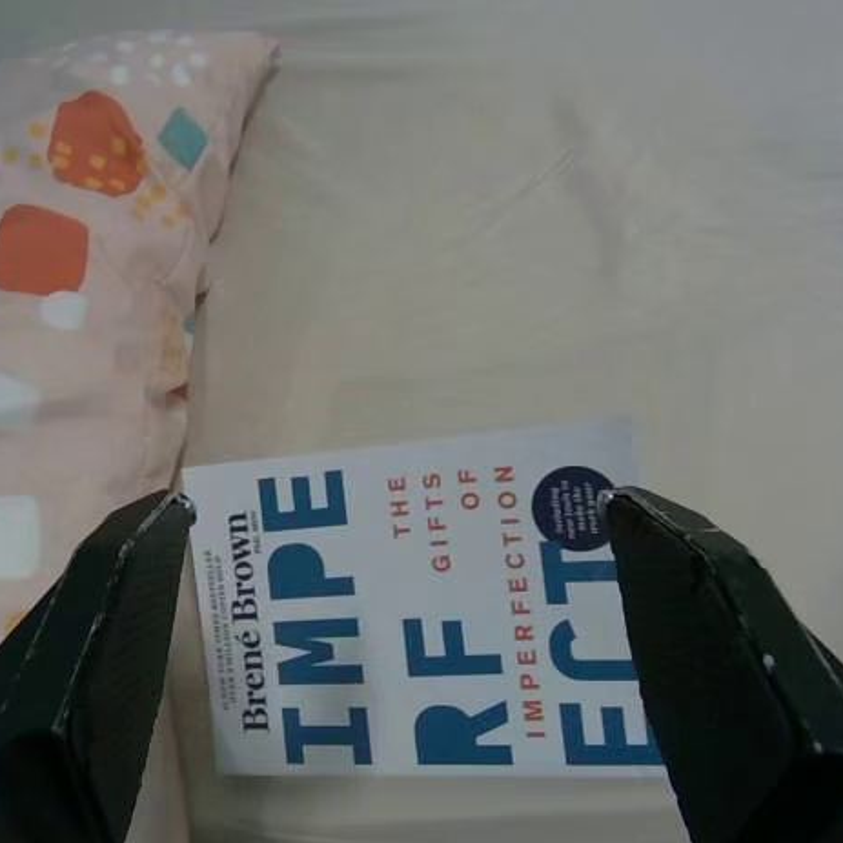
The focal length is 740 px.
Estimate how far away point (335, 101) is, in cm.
56.7
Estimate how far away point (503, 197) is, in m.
0.475
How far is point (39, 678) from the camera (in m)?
0.070
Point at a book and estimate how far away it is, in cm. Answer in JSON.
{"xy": [410, 614], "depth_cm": 32.4}
